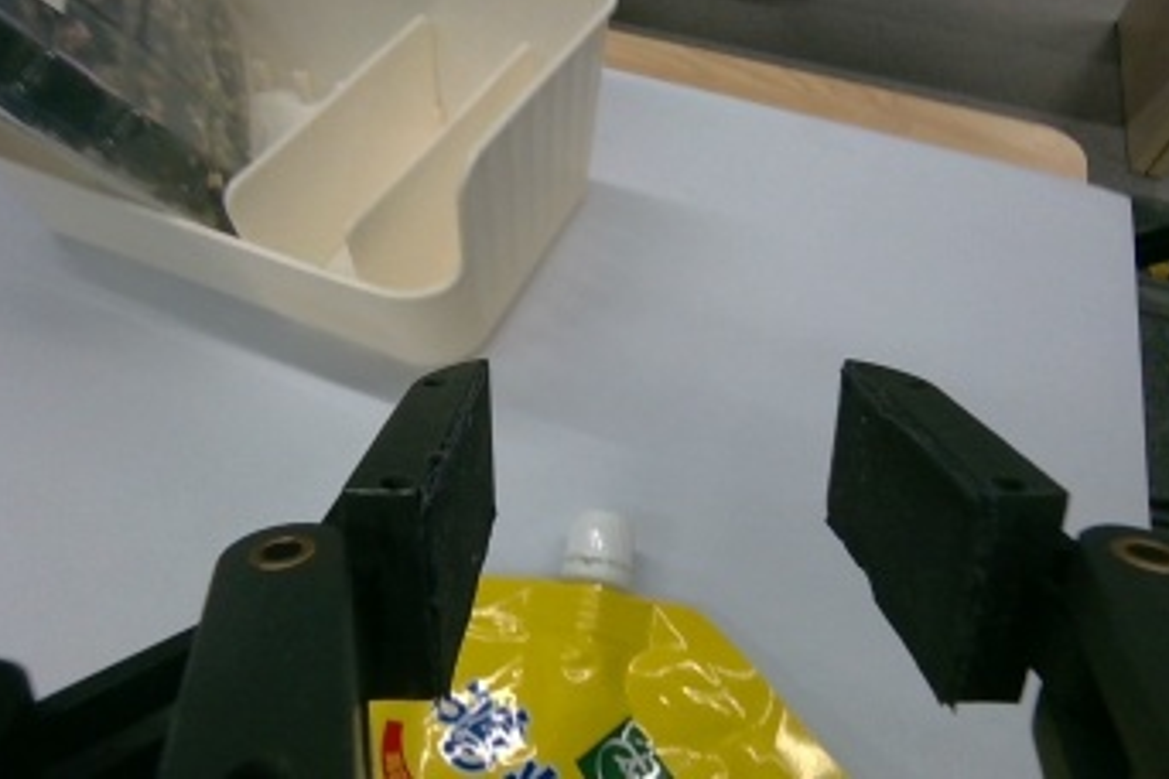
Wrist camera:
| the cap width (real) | 19 mm |
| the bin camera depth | 244 mm |
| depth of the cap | 212 mm |
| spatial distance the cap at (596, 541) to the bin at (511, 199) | 113 mm |
